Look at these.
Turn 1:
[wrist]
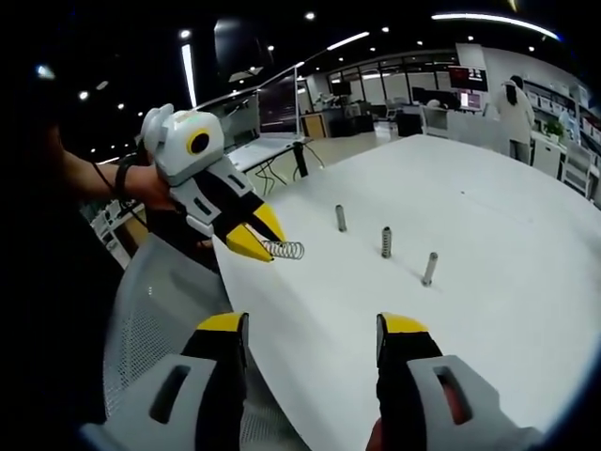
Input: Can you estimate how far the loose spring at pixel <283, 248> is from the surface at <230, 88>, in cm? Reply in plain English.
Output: Roughly 645.1 centimetres in a straight line.
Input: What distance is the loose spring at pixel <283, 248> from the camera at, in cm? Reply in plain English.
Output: Depth: 19.0 centimetres.
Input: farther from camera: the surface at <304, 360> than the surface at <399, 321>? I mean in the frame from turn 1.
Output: Yep.
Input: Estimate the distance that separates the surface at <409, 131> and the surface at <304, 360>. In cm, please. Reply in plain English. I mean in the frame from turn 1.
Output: ~482.7 centimetres
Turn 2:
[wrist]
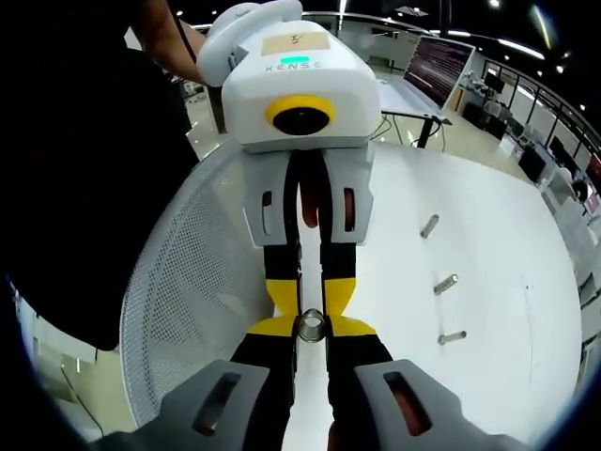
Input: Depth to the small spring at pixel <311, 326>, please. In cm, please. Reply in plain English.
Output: It's about 11.5 centimetres away.
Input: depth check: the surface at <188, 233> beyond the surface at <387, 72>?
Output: Nope.
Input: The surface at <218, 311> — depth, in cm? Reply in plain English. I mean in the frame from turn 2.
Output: Estimated at 25.1 centimetres.
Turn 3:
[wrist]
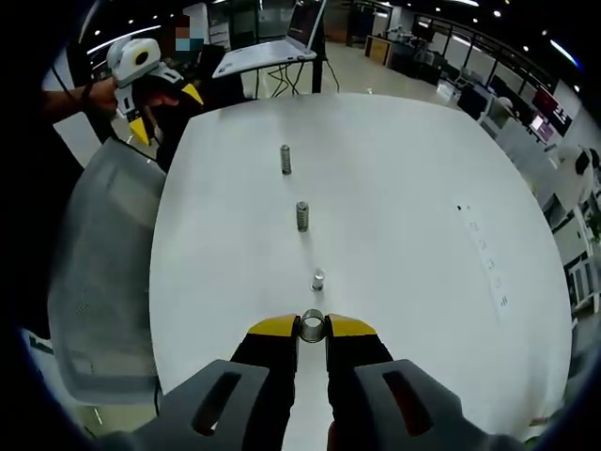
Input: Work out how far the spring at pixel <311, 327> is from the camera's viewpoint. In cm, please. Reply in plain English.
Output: Looks like 11.0 centimetres.
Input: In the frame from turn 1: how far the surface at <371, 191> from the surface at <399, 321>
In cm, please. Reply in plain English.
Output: Best guess: 46.0 centimetres.
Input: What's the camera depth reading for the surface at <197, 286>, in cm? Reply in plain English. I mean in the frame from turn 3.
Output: Roughly 23.8 centimetres from the viewpoint.
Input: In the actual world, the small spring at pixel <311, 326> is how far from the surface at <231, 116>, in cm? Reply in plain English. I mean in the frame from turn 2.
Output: 12.2 centimetres
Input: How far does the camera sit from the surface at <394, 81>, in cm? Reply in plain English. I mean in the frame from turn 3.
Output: 266.6 centimetres from the camera.
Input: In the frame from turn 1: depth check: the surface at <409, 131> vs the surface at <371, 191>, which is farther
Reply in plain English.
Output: I'd go with the surface at <409, 131>.
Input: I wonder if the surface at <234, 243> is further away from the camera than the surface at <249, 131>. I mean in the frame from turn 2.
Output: Yep.
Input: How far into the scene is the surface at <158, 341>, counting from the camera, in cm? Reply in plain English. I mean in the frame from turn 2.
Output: Approximately 13.9 centimetres.
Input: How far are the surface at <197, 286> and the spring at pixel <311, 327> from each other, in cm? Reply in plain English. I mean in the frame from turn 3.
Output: Close to 20.2 centimetres.
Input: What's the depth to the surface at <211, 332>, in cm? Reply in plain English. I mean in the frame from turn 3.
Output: Somewhere near 20.9 centimetres.
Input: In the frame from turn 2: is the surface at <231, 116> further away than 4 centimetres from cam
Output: Yep.
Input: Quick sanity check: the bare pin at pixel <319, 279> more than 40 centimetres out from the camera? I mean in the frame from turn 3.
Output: Nope.
